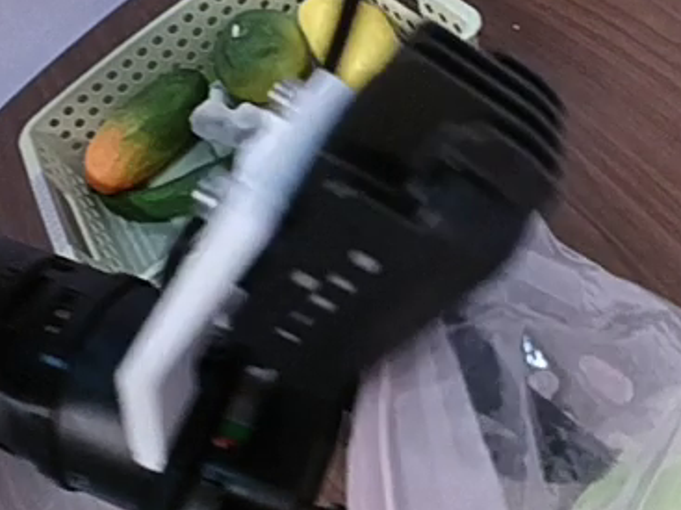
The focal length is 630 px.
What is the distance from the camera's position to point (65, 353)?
0.438ft

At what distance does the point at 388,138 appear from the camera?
0.230 feet

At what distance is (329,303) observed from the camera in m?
0.08

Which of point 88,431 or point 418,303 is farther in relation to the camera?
point 88,431

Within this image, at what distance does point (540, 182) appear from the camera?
6.8 centimetres

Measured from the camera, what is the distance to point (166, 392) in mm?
106

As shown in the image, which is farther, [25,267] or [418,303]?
[25,267]

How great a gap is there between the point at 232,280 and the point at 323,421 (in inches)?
2.07

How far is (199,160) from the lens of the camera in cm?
47.5

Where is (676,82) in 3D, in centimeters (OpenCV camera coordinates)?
(23.6, -12.5, 39.1)

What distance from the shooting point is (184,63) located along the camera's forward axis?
489 millimetres

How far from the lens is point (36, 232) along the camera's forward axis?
0.51m

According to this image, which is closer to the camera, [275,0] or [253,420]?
[253,420]

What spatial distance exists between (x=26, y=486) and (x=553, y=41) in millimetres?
511

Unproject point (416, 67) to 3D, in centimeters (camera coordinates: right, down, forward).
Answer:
(0.8, -2.1, 6.8)

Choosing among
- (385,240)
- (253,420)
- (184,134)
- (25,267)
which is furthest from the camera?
(184,134)

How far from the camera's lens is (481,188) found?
0.07 meters

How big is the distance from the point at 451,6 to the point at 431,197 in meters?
0.34

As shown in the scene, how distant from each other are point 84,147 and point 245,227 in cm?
46.3

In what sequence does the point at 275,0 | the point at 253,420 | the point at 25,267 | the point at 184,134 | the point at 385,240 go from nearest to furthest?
the point at 385,240 → the point at 253,420 → the point at 25,267 → the point at 184,134 → the point at 275,0

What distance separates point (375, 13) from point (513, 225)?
409 millimetres

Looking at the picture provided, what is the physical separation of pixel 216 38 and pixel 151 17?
6.55 inches

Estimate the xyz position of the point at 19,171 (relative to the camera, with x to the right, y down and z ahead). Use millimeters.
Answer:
(-315, -83, 560)
